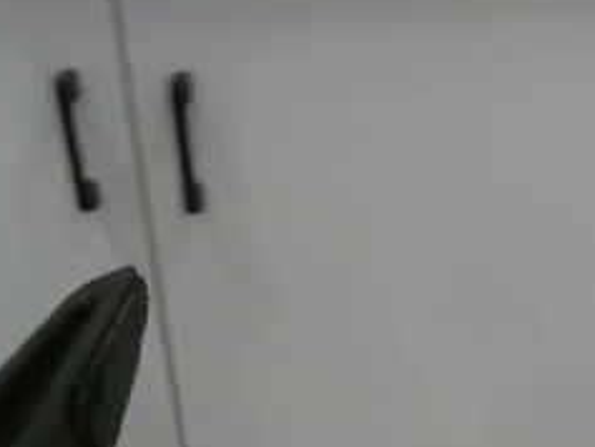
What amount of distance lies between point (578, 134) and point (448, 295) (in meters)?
0.157

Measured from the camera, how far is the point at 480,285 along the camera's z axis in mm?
628

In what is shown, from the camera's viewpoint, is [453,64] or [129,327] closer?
[129,327]

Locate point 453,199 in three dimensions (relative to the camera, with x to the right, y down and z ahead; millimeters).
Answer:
(116, -17, 609)

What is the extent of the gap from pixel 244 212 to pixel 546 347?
261 millimetres

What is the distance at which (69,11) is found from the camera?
23.72 inches

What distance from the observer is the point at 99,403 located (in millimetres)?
106

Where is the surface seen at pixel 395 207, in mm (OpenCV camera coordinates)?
(73, -11, 618)

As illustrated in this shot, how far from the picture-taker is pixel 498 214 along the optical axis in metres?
0.608

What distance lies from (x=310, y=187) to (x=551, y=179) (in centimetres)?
17.8

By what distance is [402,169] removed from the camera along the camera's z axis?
60.7cm

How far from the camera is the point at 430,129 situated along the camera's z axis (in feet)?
1.951

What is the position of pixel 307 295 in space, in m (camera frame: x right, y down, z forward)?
(0.008, 0.058, 0.651)

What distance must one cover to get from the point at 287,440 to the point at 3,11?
15.41 inches

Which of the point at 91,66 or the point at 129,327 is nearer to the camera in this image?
the point at 129,327

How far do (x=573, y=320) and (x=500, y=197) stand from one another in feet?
0.392

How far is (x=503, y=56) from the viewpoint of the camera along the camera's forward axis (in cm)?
57.2

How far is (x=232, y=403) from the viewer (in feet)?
2.279

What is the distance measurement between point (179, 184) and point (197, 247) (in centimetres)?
5.1

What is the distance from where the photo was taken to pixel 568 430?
0.661 m
